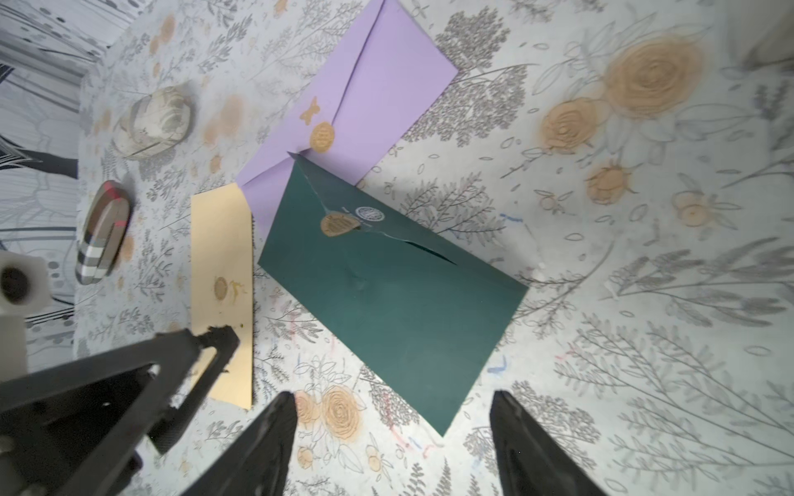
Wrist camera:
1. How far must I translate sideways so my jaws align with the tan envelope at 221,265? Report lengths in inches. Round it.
left: 8 in
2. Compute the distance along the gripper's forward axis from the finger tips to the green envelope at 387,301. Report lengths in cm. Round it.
11 cm
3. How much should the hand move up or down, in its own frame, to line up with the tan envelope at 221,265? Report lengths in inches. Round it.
down: 3 in
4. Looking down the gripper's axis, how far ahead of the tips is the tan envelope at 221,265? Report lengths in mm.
204 mm
